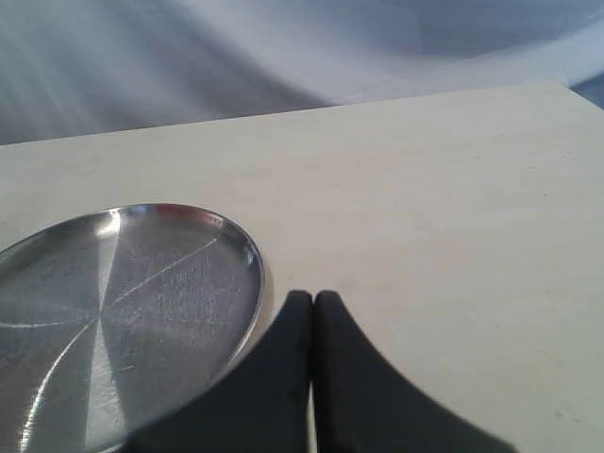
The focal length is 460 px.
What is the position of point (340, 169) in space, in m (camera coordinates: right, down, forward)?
(0.042, -0.041, 0.493)

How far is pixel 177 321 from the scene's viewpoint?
1.086 feet

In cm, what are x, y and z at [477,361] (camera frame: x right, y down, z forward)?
(11.0, 9.6, 29.3)

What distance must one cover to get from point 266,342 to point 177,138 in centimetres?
55.8

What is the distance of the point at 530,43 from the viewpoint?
78.7 centimetres

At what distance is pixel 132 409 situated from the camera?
11.04 inches

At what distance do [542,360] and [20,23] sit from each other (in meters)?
0.778

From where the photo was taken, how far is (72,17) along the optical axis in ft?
2.275

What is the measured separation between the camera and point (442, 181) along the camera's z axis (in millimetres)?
451

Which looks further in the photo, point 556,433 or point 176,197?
point 176,197

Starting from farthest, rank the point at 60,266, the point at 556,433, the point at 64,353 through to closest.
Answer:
the point at 60,266 > the point at 64,353 > the point at 556,433

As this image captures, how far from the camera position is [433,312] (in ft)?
1.065

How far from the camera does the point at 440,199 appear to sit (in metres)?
0.426

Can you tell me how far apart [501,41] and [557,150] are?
0.380 meters

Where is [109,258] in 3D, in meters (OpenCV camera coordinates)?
(-0.162, 0.043, 0.397)

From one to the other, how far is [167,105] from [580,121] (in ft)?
2.039

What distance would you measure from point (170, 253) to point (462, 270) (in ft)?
0.772

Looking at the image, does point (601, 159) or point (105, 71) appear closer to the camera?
point (601, 159)

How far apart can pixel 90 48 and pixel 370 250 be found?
0.591m

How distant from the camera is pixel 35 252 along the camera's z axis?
399mm

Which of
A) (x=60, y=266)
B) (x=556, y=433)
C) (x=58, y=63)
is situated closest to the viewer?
(x=556, y=433)

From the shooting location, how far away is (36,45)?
0.716 m

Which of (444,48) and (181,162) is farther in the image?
(444,48)
